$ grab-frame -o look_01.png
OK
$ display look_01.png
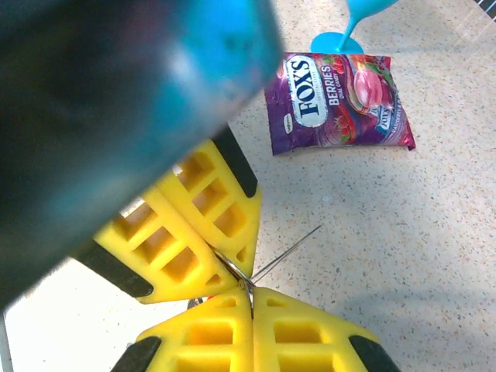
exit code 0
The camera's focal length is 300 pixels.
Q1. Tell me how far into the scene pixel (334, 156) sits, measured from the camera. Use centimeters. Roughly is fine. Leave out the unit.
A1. 34

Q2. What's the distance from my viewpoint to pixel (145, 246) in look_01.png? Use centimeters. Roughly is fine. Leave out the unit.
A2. 9

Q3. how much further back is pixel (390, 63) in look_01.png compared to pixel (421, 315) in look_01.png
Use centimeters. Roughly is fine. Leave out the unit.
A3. 10

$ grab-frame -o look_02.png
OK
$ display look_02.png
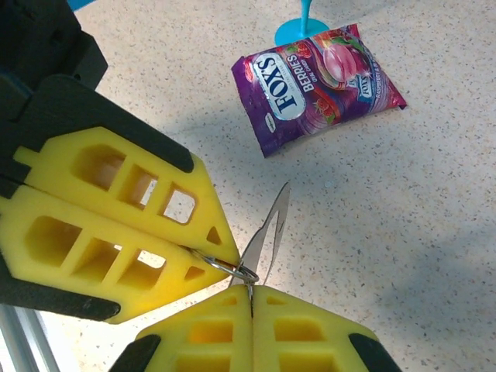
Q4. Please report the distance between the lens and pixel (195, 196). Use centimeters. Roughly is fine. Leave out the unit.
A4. 9

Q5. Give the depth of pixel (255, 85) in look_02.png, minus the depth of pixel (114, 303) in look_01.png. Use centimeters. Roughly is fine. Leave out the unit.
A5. 10

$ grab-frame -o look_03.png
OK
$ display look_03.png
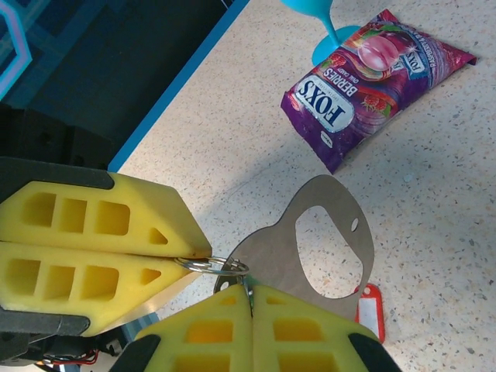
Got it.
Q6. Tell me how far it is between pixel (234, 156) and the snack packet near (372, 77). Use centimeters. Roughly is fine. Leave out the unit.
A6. 19

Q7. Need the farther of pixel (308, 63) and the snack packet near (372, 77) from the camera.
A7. pixel (308, 63)

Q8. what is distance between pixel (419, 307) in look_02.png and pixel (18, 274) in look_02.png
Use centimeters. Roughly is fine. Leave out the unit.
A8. 28

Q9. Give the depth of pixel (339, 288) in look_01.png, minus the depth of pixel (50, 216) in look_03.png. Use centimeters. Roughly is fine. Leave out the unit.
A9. 18

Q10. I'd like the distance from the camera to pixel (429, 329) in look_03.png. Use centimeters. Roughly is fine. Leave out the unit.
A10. 22

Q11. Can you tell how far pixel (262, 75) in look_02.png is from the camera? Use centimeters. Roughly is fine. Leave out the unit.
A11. 34

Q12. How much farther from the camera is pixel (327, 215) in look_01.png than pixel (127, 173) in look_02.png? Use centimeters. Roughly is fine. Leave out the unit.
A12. 23

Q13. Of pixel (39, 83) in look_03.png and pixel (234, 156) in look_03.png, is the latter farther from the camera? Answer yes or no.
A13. no

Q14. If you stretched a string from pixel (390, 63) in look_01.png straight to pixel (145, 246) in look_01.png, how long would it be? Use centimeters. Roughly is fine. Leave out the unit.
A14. 41

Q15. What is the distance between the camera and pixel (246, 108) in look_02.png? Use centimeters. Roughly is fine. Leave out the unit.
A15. 35

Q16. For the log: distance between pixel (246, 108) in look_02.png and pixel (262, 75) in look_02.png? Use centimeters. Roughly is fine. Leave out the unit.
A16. 4

